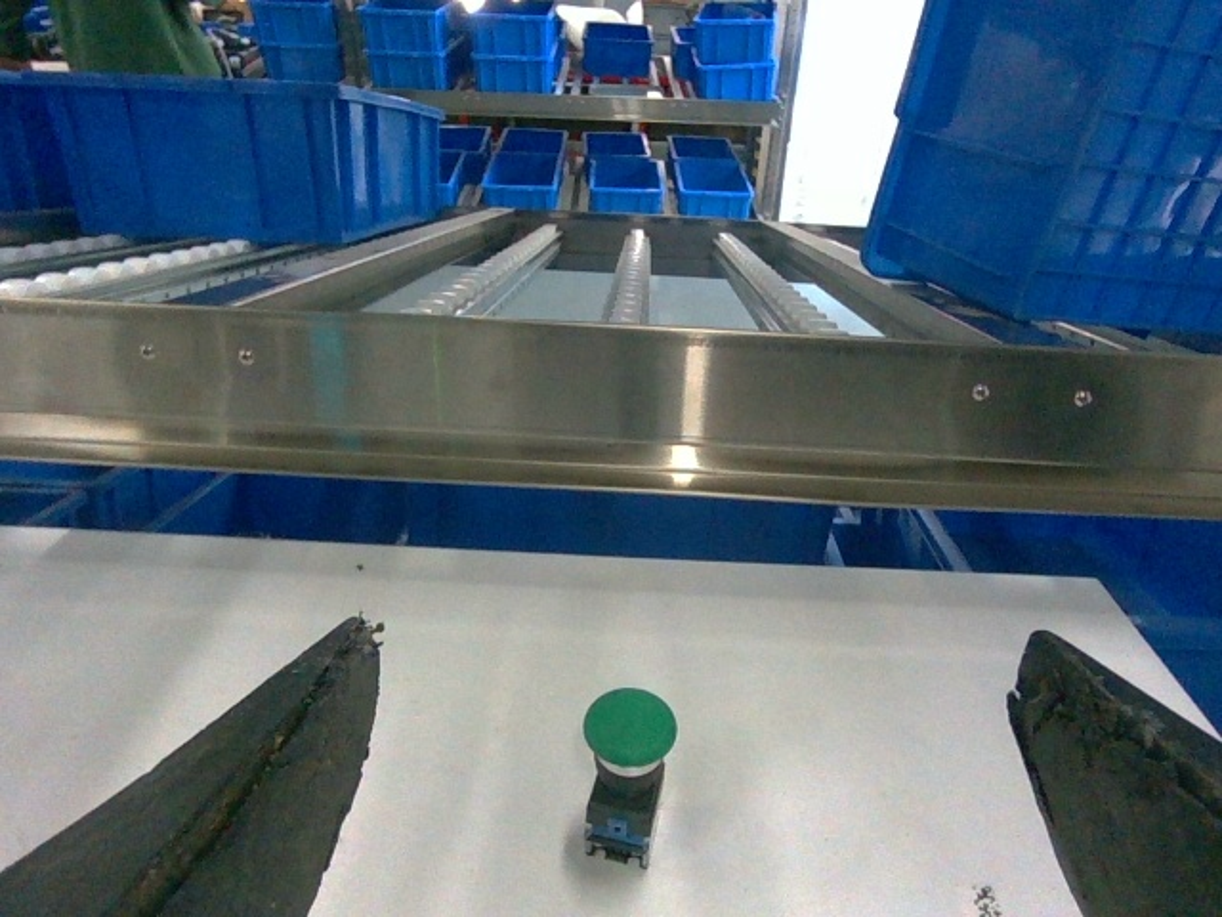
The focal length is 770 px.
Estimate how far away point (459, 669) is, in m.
0.430
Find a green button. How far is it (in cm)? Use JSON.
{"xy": [631, 726], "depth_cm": 30.8}
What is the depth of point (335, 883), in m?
0.322
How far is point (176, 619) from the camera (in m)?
0.454
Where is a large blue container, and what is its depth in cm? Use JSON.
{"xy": [260, 161], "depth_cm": 86.6}
